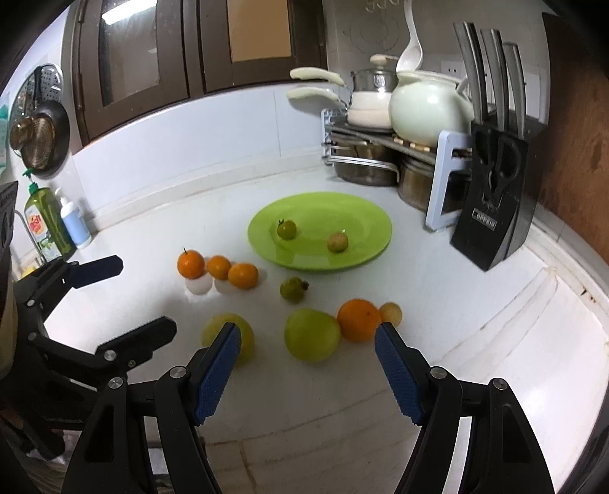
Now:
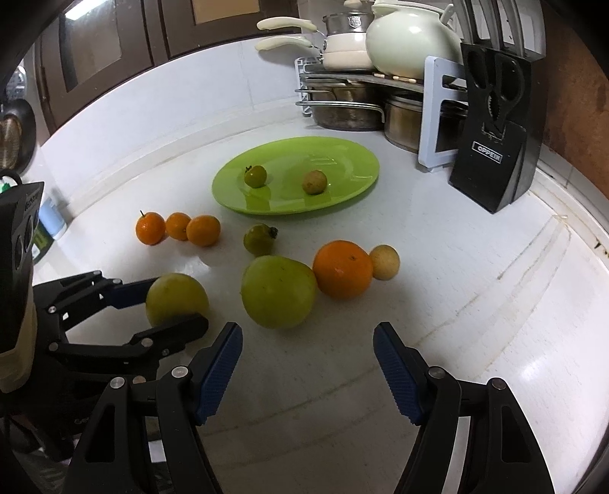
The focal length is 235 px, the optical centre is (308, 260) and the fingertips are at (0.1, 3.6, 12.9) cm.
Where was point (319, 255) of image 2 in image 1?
[342, 310]
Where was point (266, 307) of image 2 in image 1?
[306, 347]
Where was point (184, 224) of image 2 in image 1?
[225, 267]
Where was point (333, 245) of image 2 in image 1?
[353, 303]
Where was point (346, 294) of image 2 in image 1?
[361, 339]
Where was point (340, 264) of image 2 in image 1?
[358, 318]
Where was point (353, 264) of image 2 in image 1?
[368, 317]
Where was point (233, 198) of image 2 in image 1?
[267, 248]
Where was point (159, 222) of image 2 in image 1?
[200, 259]
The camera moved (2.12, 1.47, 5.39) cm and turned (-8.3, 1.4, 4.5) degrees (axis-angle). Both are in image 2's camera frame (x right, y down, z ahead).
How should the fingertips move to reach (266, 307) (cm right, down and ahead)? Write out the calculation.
In image 1: (306, 347)
Lens distortion: small
With the camera's turn undone = (306, 347) rotated by (8.3, -1.4, -4.5) degrees = (306, 310)
Disparity in x = 306 - 266 = 40 px
Pixels from centre = 306 - 308 = -2 px
Depth = (focal length * move right - pixels from centre * move ahead) / disparity = (235 * 2.12 - (-2) * 5.39) / 40 = (498.2 - (-10.78)) / 40 = 508.98 / 40 = 12.7 cm
Right of the camera = (x - centre x) * depth / focal length = (266 - 308) * 12.7 / 235 = -2.3 cm
Down from the camera = (y - centre y) * depth / focal length = (307 - 260) * 12.7 / 235 = 2.5 cm
Offset = (right, down, depth) - fingertips = (-2.3, 2.5, 12.7) - (0.1, 3.6, 12.9) = (-2.4, -1.1, -0.2) cm
Is that point where the fingertips would close? maybe
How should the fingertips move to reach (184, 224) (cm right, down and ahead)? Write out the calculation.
In image 1: (225, 267)
Lens distortion: too large to triangulate
Depth ≈ 22.3 cm
Right of the camera ≈ -13.2 cm
Down from the camera ≈ -3.9 cm
Offset = (right, down, depth) - fingertips = (-13.2, -3.9, 22.3) - (0.1, 3.6, 12.9) = (-13.3, -7.5, 9.4) cm
Is that point where the fingertips would close? no
